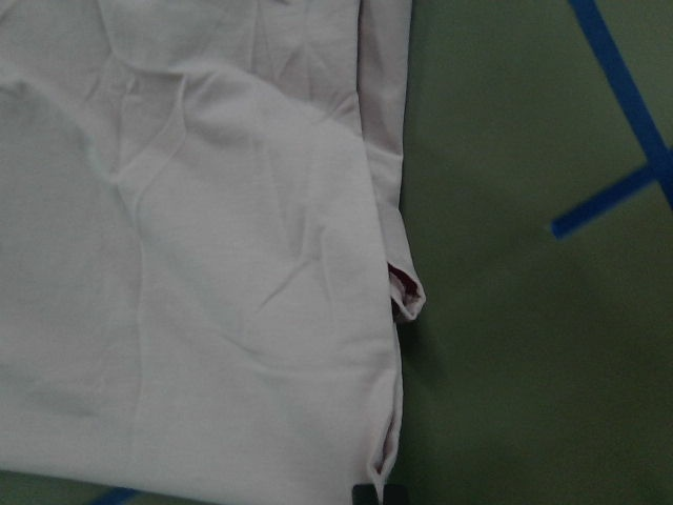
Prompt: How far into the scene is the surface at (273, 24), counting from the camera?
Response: Roughly 0.213 meters.

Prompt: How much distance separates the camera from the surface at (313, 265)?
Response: 0.220 meters from the camera.

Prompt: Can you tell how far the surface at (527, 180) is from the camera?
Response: The surface at (527, 180) sits about 0.229 meters away.

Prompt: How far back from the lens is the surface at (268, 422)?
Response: Maybe 0.222 meters.

